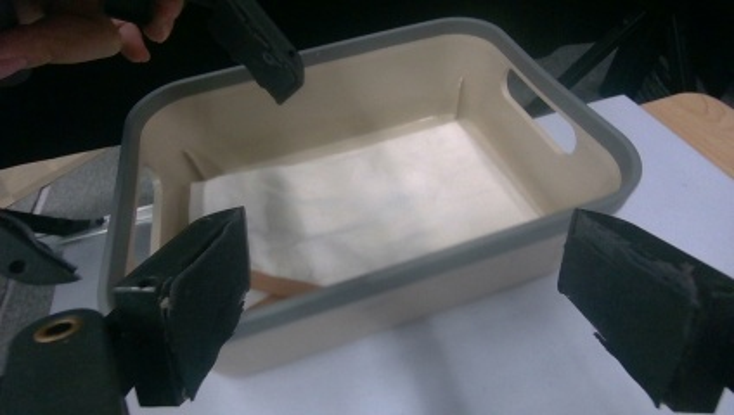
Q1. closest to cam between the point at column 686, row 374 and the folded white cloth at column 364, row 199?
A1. The point at column 686, row 374.

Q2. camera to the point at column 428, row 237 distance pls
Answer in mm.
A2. 263 mm.

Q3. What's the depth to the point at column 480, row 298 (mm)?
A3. 241 mm.

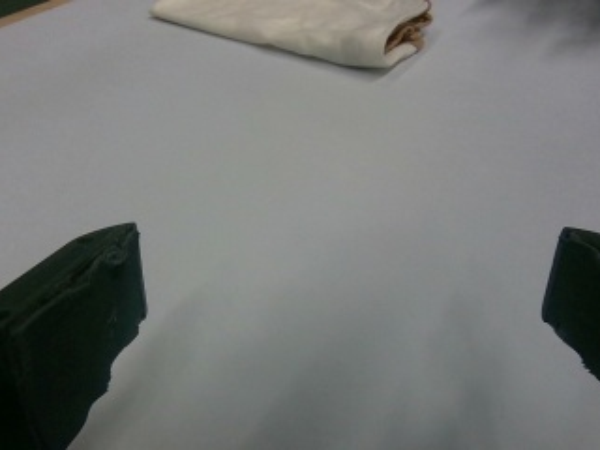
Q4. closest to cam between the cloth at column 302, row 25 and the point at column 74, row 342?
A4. The point at column 74, row 342.

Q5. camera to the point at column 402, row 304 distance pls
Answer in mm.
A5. 149 mm.

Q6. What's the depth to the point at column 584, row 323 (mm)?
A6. 77 mm.

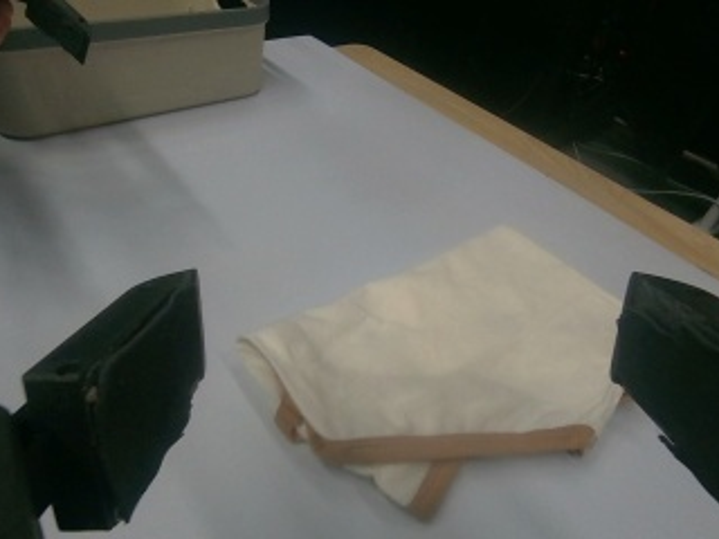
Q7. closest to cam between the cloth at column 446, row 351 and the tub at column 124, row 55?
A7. The cloth.

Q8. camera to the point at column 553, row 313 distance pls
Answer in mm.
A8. 313 mm.

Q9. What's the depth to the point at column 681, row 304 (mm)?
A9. 77 mm.

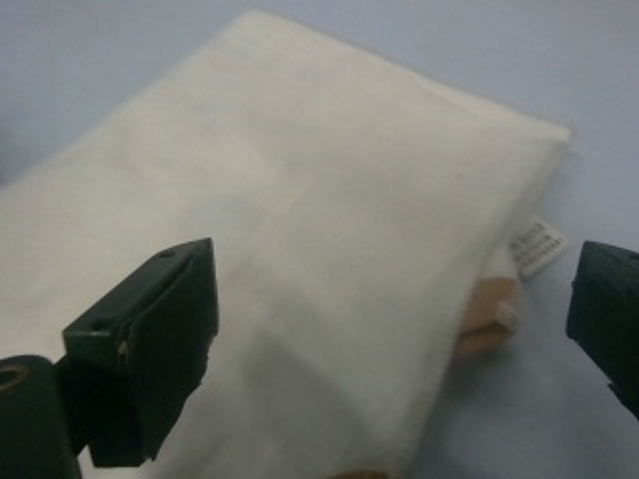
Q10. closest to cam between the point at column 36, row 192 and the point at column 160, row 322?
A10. The point at column 160, row 322.

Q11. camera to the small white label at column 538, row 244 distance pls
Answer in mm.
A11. 125 mm.

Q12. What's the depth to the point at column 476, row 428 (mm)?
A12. 103 mm.

